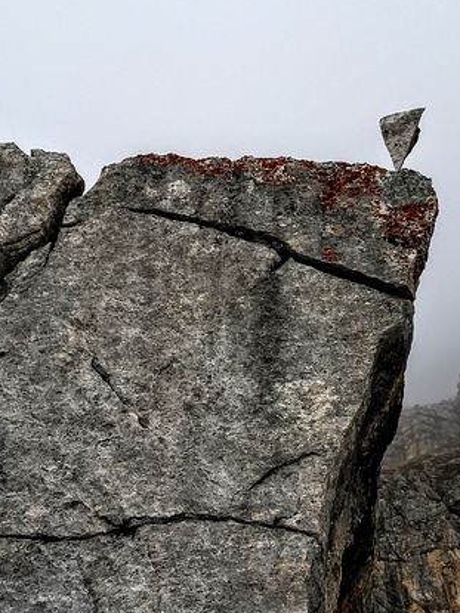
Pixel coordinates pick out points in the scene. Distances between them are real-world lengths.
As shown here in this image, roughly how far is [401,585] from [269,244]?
66.6 m

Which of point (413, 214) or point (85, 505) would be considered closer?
point (85, 505)

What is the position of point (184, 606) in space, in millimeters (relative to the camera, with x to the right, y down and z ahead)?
(-374, 2431, 6198)

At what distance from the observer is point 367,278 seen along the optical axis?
8.08 meters

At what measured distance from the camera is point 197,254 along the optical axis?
27.7 ft

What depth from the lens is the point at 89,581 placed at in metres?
6.35

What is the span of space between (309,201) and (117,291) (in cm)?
237

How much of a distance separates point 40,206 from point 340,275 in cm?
343

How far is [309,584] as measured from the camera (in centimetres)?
635

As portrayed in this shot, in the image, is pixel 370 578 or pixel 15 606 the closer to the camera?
pixel 15 606

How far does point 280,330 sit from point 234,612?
284 cm

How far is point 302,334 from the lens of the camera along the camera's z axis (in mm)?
7781

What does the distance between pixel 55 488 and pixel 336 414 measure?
2.62 metres

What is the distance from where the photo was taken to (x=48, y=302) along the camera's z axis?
807 cm

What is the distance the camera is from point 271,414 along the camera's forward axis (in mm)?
7292

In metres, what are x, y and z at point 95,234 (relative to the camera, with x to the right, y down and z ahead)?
(-1.45, -0.78, 8.60)

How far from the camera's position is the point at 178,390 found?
296 inches

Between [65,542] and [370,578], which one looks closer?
[65,542]

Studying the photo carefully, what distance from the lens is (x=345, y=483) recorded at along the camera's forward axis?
7564 mm

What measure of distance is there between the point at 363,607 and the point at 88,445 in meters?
3.58

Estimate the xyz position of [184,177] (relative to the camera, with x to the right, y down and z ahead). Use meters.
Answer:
(-0.52, -1.47, 9.09)
